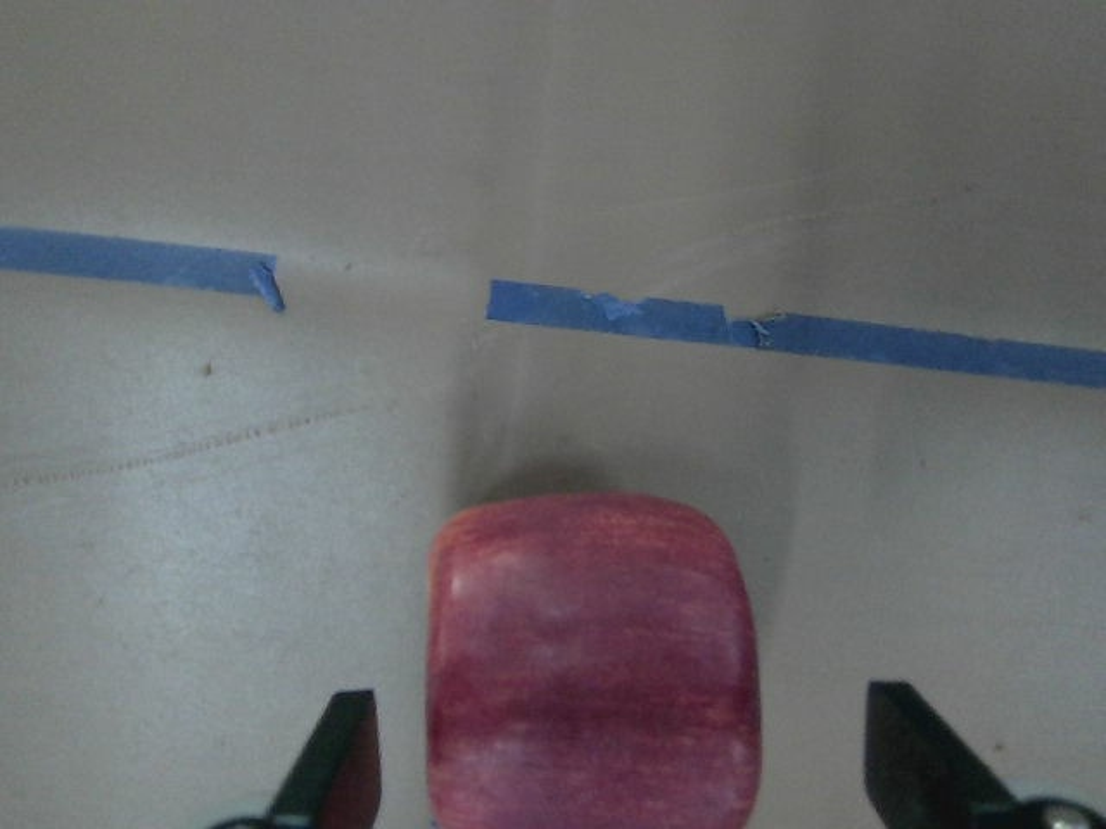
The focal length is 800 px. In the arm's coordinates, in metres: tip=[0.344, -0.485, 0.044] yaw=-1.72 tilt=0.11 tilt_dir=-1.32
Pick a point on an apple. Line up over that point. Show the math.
Apple: at (593, 695)
Where the gripper would land: (615, 703)
Offset right in the picture ≈ -0.008 m
Offset up in the picture ≈ 0.010 m
Picture right, in the arm's axes = (cos(yaw), sin(yaw)) = (cos(-1.72), sin(-1.72)) = (-0.149, -0.989)
Picture up, in the arm's axes = (-sin(yaw), cos(yaw)) = (0.989, -0.149)
Move = offset right × picture right + offset up × picture up = -0.008 × (-0.149, -0.989) + 0.010 × (0.989, -0.149) = (0.011, 0.006) m
Target = tip + move = (0.344, -0.485) + (0.011, 0.006) = (0.355, -0.479) m
Length of the move = √(0.011² + 0.006²) = 0.013 m
Lined up before the move (within 0.02 m)? 0.013 < 0.02, so yes
